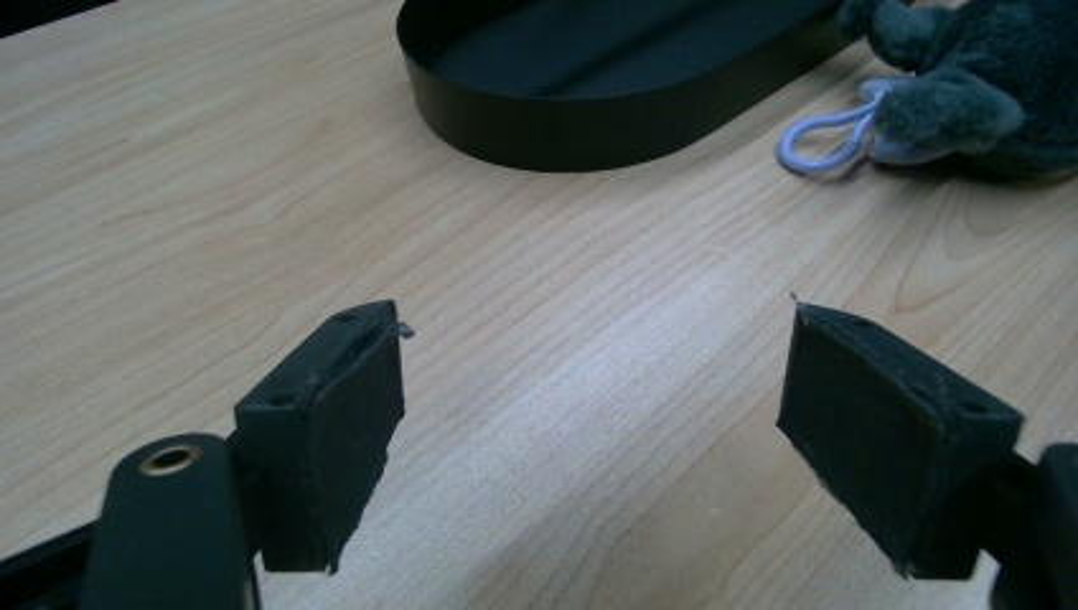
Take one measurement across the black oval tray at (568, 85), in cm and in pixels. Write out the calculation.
Real size ≈ 15.2 cm
Edges: (413, 85), (781, 85)
Size in the image = 781 − 413 = 368 px
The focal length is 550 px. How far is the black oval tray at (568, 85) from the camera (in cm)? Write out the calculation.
Depth = focal length × real size ÷ size in the image = 550 × 15.2 ÷ 368 = 22.7 cm
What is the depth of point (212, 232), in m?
0.21
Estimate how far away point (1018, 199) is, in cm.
18.4
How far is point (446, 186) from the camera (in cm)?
21.2
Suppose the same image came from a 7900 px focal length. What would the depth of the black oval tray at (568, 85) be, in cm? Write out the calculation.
Depth = focal length × real size ÷ size in the image = 7900 × 15.2 ÷ 368 = 326.3 cm
